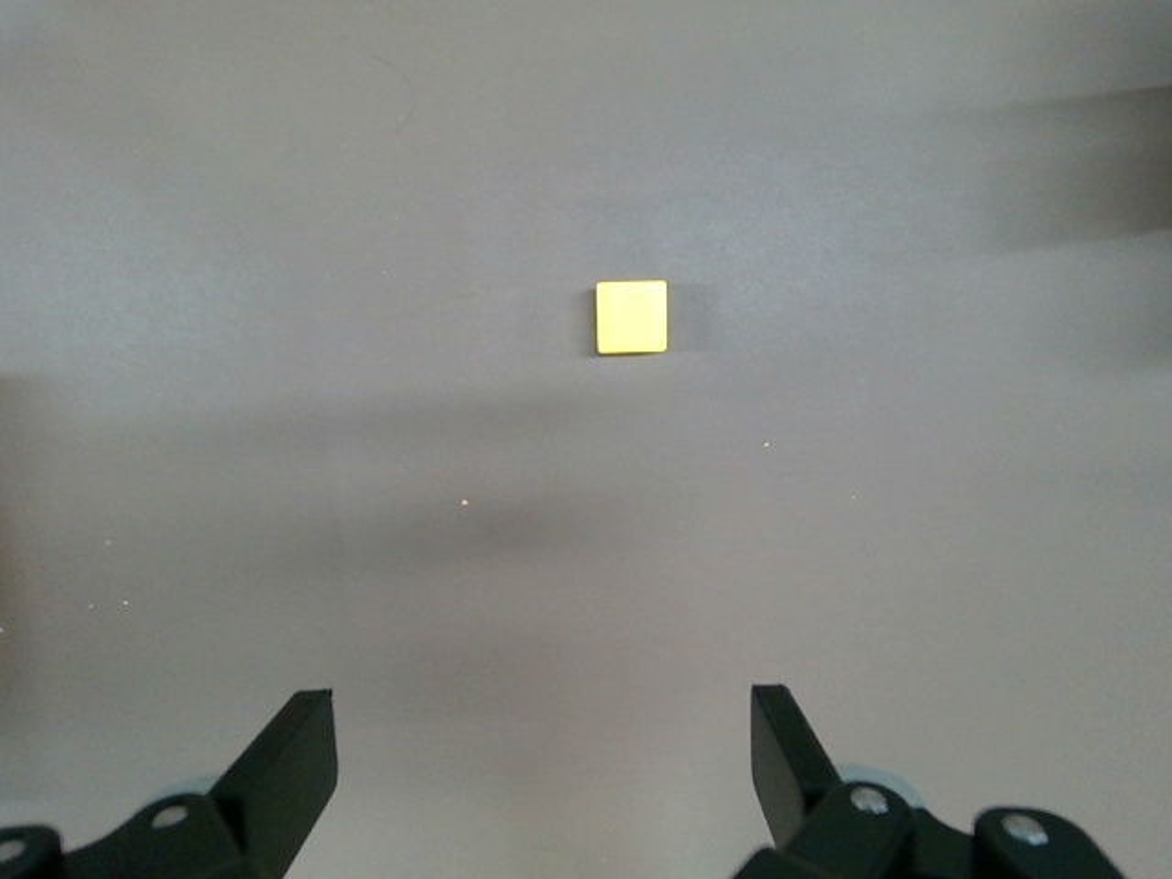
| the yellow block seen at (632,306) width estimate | 4.8 cm |
